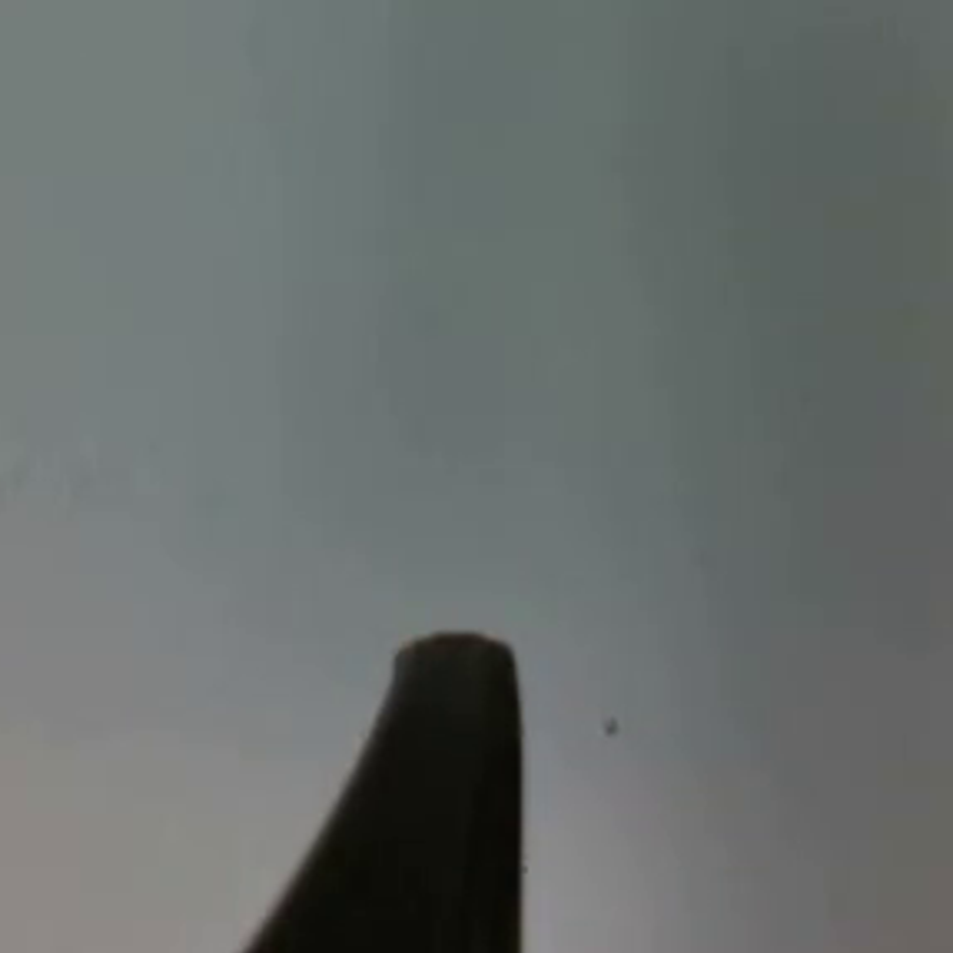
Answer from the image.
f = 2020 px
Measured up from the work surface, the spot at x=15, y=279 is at 0.0 in.
